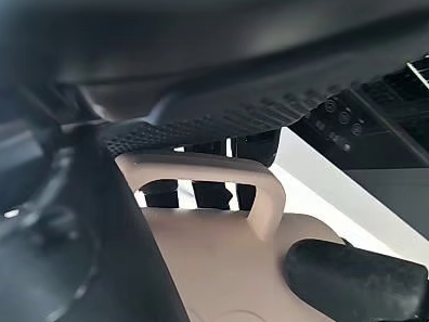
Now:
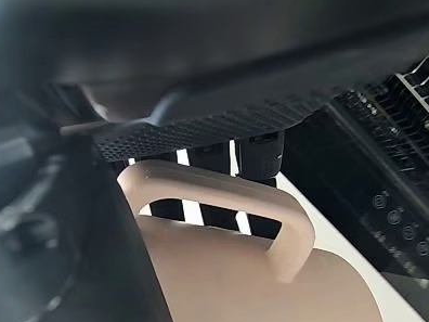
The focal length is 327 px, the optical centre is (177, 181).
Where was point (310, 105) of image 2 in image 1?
on the gripper
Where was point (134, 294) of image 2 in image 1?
on the gripper
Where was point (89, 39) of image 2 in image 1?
on the gripper
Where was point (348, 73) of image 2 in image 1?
on the gripper
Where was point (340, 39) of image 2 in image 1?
on the gripper
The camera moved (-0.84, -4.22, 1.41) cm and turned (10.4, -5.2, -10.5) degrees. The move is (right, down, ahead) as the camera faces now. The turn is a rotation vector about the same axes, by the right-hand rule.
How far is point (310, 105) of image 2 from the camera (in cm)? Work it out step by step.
In image 1: it moves with the camera, so can't triangulate
Depth by eye ~ 6.8 cm
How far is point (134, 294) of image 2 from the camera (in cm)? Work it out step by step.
In image 1: it moves with the camera, so can't triangulate
Depth by eye ~ 6.5 cm
